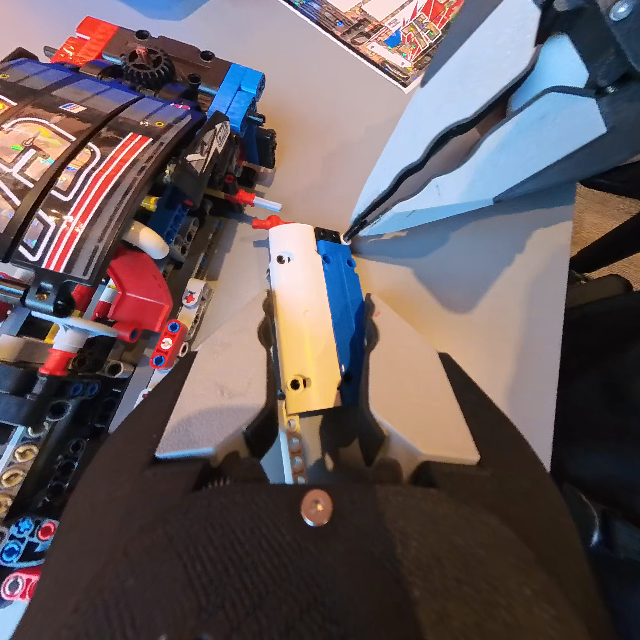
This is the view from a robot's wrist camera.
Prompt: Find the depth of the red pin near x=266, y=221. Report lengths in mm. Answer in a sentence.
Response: The camera sees the red pin near x=266, y=221 at a depth of 146 millimetres.

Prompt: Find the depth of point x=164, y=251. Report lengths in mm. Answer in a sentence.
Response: The camera sees point x=164, y=251 at a depth of 101 millimetres.

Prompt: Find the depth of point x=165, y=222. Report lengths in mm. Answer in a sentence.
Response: The camera sees point x=165, y=222 at a depth of 107 millimetres.

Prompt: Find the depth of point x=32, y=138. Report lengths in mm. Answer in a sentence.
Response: The camera sees point x=32, y=138 at a depth of 87 millimetres.

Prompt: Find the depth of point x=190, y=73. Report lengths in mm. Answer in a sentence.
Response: The camera sees point x=190, y=73 at a depth of 128 millimetres.

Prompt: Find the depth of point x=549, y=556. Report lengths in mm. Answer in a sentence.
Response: The camera sees point x=549, y=556 at a depth of 47 millimetres.

